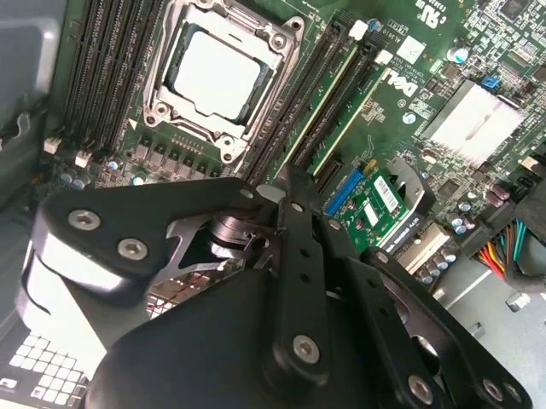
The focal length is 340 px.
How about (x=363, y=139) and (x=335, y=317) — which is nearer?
(x=335, y=317)

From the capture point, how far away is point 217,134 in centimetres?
22.6

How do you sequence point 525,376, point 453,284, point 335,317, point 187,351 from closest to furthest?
point 187,351 < point 335,317 < point 525,376 < point 453,284

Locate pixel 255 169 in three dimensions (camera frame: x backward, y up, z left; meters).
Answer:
(-0.239, 0.023, 0.011)

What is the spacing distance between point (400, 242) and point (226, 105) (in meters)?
0.132

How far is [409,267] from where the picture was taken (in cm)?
26.8

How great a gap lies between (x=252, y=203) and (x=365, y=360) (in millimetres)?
64

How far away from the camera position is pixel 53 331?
76mm

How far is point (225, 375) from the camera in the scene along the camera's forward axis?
0.197ft

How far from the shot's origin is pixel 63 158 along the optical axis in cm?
23.9

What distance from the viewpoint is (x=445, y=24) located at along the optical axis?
193 mm

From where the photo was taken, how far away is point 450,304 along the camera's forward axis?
274mm

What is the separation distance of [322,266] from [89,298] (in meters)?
0.057

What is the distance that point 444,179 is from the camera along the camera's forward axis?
24.6 cm

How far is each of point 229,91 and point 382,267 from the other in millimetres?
143

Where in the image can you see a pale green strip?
(348, 124)

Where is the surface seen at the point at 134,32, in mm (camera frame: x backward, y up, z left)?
(-195, 99, 80)

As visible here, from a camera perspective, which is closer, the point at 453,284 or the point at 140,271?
the point at 140,271
